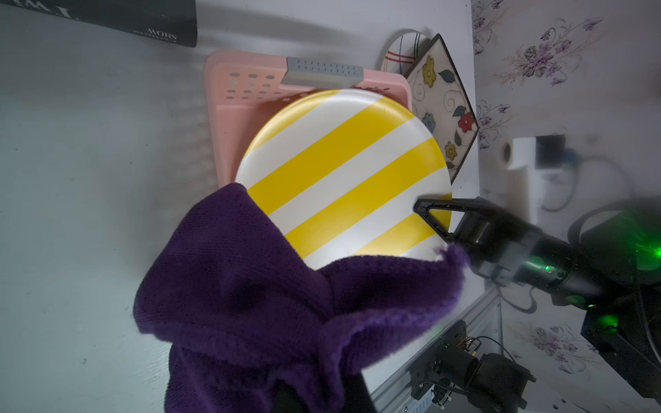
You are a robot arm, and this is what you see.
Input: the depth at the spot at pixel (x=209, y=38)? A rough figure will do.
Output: 24 cm.
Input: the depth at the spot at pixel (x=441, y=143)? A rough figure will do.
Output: 45 cm.
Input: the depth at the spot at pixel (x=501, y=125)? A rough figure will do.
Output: 62 cm.
